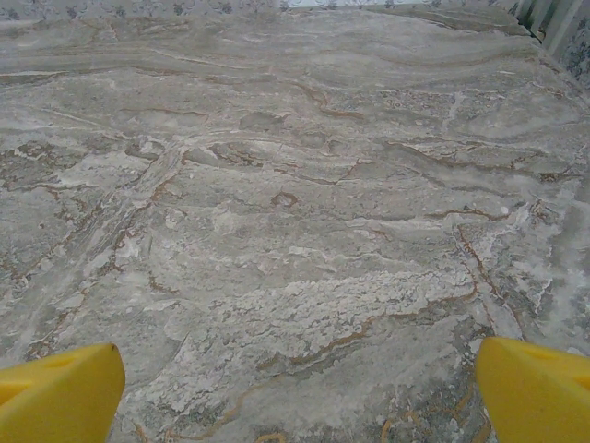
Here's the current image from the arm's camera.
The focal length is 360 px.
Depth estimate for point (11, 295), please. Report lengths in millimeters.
172

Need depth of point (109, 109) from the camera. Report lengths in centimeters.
26.8

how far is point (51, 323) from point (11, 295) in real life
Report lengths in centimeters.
2.9

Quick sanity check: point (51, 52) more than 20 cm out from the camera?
yes

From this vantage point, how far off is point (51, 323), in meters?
0.163

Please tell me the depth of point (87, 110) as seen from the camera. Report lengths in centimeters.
26.8

